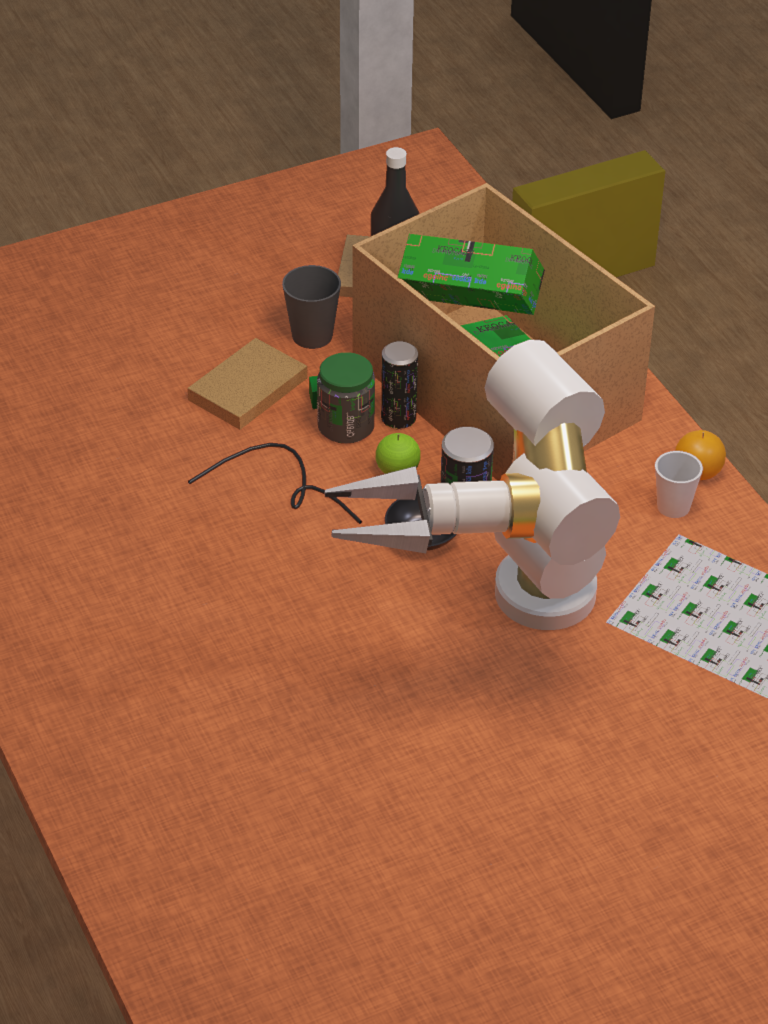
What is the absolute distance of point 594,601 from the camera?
10.600 feet

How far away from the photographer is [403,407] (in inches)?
136.60

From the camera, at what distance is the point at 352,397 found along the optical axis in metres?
3.411

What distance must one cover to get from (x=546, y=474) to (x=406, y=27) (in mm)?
1840

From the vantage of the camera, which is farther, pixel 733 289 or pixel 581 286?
pixel 733 289

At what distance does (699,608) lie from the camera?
3240 millimetres

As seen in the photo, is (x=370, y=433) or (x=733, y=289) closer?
(x=370, y=433)

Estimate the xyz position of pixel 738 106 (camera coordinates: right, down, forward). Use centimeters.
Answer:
(88.3, -101.0, 580.6)

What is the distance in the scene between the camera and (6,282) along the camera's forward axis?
12.309ft

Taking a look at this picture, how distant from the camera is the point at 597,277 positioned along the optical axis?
11.303 feet

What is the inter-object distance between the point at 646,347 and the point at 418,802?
825mm

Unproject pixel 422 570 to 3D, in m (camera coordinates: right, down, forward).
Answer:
(0.054, 0.083, 3.289)

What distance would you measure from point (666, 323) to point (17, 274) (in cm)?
187.2

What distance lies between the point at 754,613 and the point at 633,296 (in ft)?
1.655

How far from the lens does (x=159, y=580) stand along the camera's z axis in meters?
3.270

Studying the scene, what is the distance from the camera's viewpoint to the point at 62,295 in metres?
3.729

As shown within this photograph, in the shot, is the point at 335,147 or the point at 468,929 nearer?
the point at 468,929
